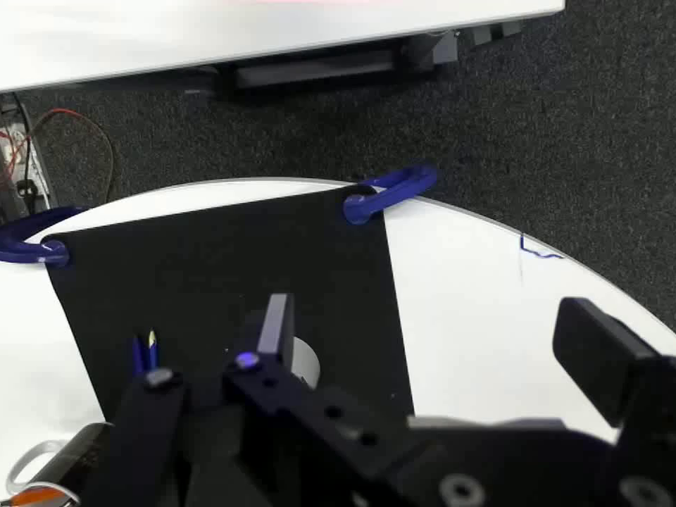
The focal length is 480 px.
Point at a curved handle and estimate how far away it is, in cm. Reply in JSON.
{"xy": [405, 182], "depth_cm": 44.3}
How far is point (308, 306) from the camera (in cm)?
49.9
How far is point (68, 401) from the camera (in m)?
0.58
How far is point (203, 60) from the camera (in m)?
0.42
